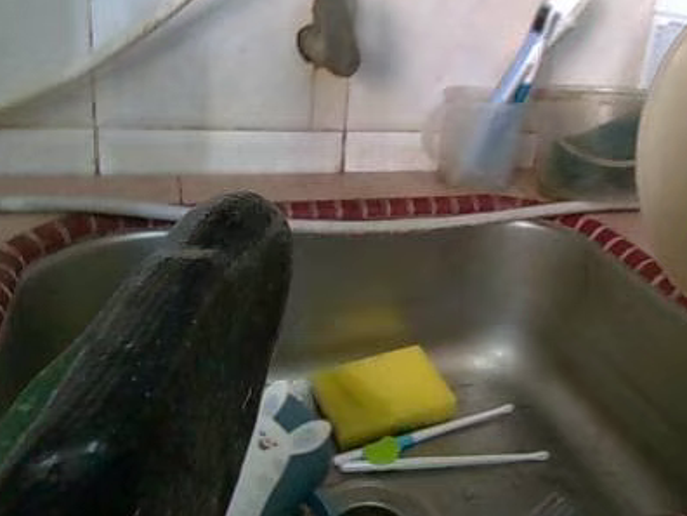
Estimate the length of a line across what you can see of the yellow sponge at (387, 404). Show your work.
Actual span ≈ 6.4 cm
Opposite edges: (373, 357), (396, 434)
Span in pixels = √((396 − 373)² + (434 − 357)²) = 80 px
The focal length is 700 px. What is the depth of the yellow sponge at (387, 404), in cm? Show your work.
Depth = focal length × actual span ÷ span in pixels = 700 × 6.4 ÷ 80 = 56.0 cm
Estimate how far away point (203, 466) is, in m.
0.072
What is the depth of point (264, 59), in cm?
54.0
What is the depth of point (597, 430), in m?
0.521
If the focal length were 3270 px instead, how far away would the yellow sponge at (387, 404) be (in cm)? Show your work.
Depth = focal length × actual span ÷ span in pixels = 3270 × 6.4 ÷ 80 = 261.6 cm
